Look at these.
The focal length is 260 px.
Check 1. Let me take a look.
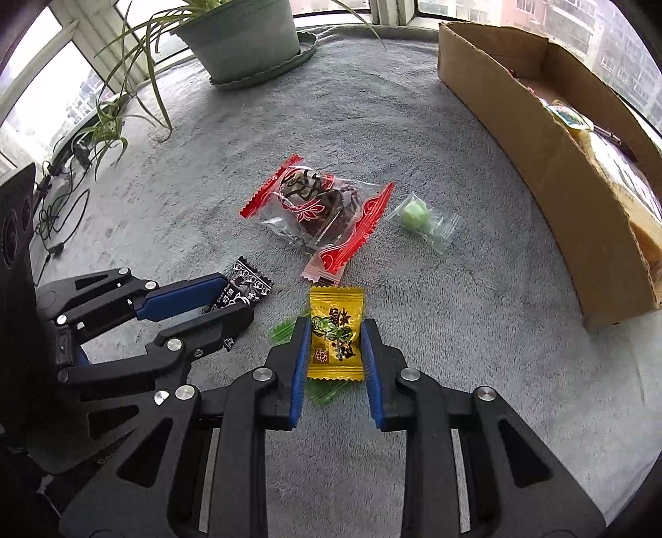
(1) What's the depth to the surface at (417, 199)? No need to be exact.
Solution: 13 centimeters
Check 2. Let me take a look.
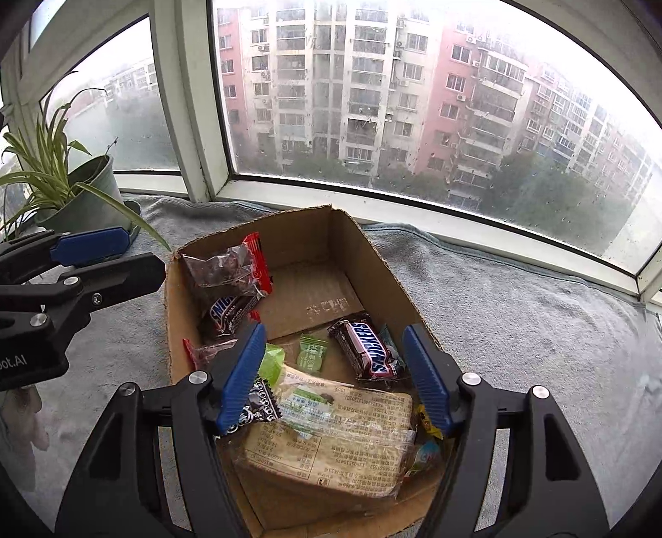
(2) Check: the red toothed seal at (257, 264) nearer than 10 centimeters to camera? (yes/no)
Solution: no
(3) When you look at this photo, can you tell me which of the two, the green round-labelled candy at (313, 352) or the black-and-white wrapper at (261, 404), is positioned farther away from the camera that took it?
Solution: the green round-labelled candy
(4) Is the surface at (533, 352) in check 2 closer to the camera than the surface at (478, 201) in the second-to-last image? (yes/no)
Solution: no
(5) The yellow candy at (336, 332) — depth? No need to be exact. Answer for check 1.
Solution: 12 centimeters
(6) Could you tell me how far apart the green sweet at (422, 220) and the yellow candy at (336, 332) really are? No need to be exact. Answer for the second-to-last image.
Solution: 7 centimeters
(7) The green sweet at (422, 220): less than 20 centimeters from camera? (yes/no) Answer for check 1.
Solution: yes
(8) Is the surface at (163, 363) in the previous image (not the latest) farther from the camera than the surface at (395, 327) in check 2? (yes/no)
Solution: no
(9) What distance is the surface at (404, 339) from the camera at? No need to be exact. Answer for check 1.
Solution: 12 centimeters
